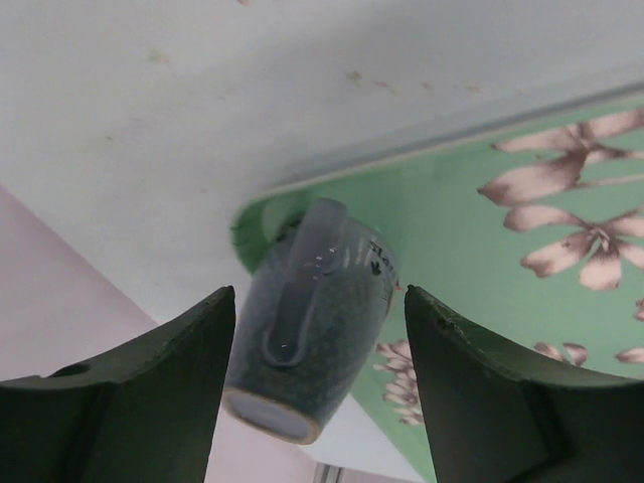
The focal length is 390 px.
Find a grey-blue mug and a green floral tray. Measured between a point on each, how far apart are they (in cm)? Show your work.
Grey-blue mug: at (312, 332), depth ≈ 14.9 cm
Green floral tray: at (503, 231), depth ≈ 16.5 cm
Difference across the image ≈ 8.9 cm
Depth difference = 16.5 - 14.9 = 1.6 cm
Straight-line distance = sqrt(difference across the image^2 + depth difference^2) = sqrt(8.9^2 + 1.6^2) = 9.0 cm
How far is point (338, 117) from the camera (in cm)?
15.4
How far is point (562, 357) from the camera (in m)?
0.212
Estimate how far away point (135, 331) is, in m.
0.351
